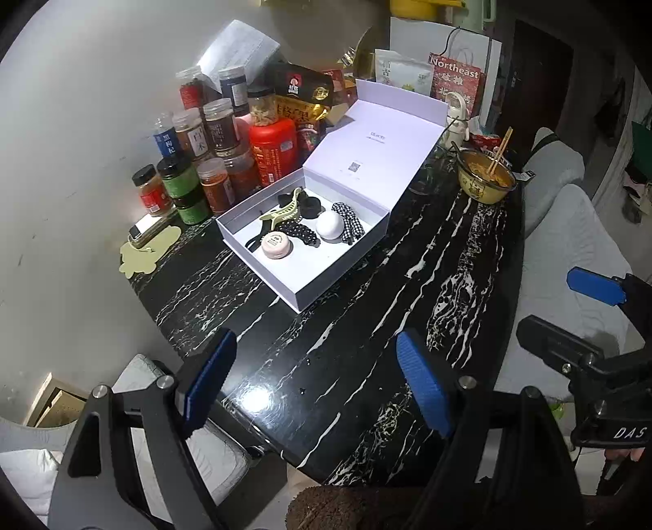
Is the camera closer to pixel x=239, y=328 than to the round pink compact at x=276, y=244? yes
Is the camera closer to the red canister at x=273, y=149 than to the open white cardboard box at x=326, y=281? no
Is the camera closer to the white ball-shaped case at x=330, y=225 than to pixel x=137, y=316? yes
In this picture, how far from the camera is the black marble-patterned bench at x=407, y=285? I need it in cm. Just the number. 40.7
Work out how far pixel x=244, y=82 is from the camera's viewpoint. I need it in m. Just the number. 0.398
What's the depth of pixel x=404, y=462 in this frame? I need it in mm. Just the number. 238
